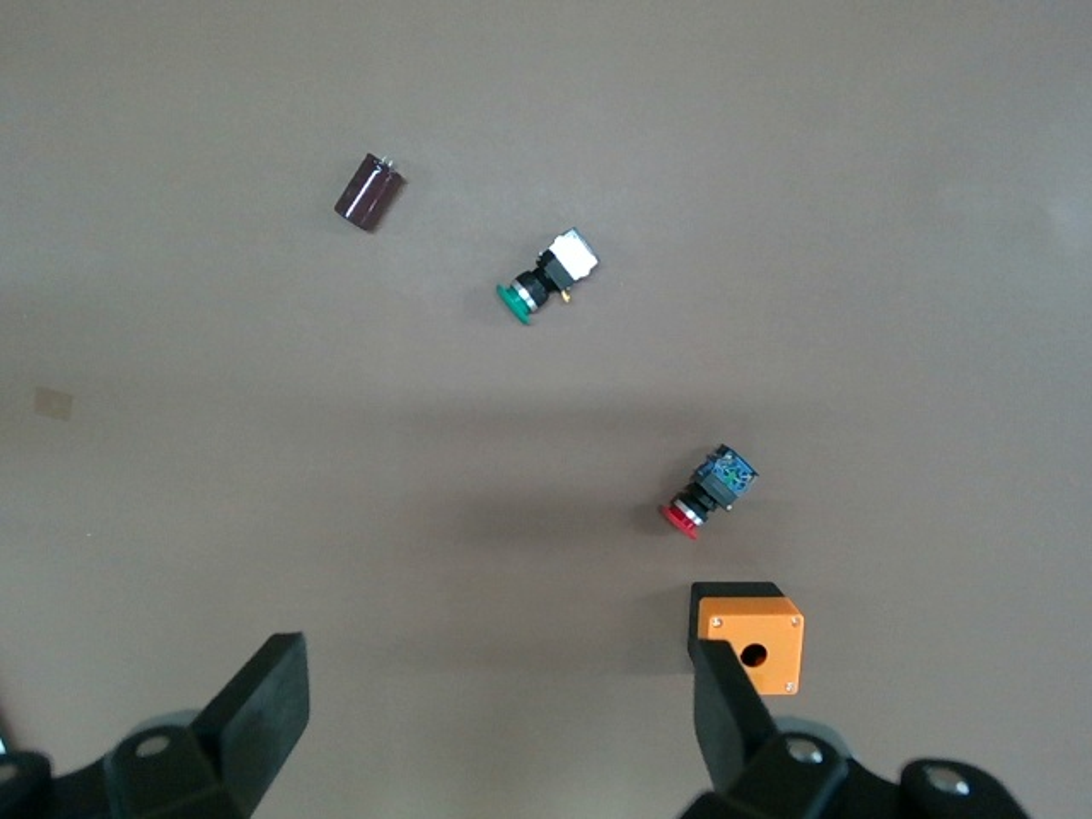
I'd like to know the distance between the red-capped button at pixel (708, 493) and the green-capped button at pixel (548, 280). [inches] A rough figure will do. ~9 in
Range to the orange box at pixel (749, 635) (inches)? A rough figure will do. ~21 in
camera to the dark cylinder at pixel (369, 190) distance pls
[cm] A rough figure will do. ~50 cm
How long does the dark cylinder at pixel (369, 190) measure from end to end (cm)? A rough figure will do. ~5 cm
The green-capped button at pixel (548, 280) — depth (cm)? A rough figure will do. ~51 cm
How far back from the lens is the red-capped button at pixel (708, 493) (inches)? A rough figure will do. ~22 in
